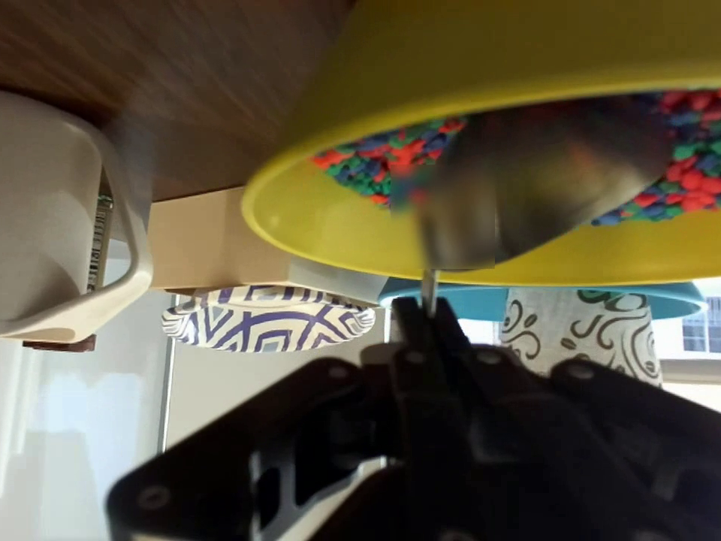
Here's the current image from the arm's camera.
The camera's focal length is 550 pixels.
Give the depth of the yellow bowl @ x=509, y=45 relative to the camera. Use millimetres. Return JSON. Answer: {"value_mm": 83}
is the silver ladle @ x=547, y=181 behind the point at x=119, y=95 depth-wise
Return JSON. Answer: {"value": false}
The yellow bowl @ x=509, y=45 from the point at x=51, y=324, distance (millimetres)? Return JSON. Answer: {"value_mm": 213}
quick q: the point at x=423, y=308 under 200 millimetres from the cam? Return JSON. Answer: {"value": true}
